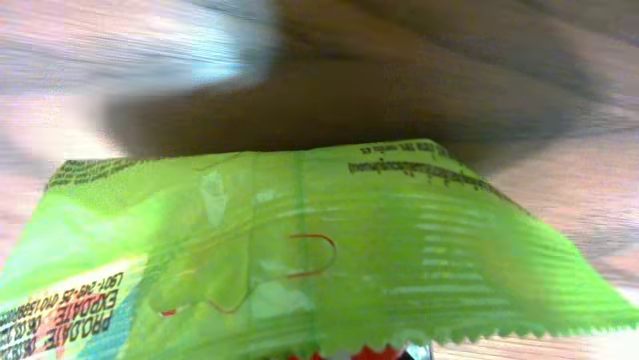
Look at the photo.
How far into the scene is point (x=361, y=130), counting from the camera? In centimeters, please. 8.3cm.
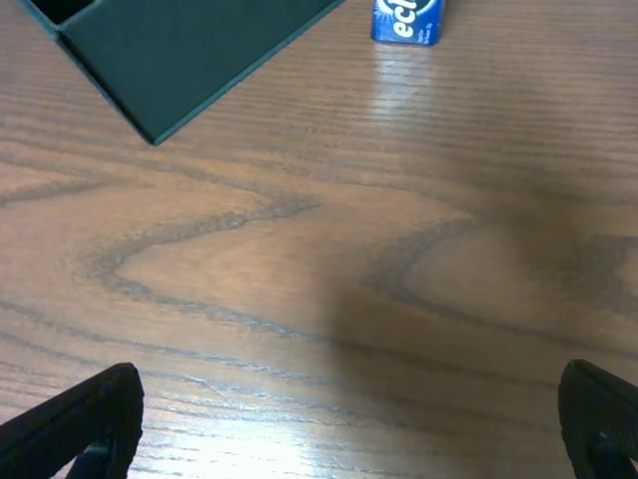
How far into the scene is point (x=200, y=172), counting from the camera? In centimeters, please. 23.0cm.
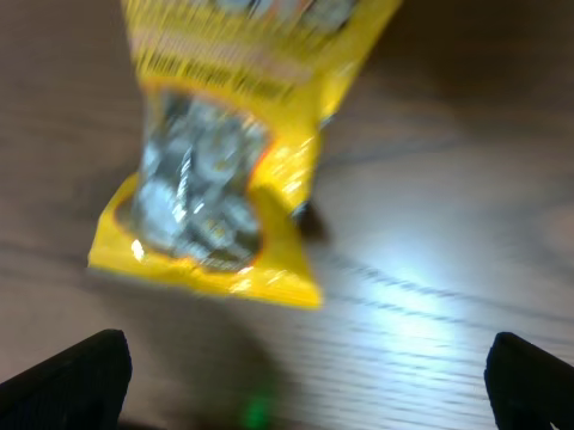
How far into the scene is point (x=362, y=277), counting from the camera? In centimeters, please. 18.6cm.
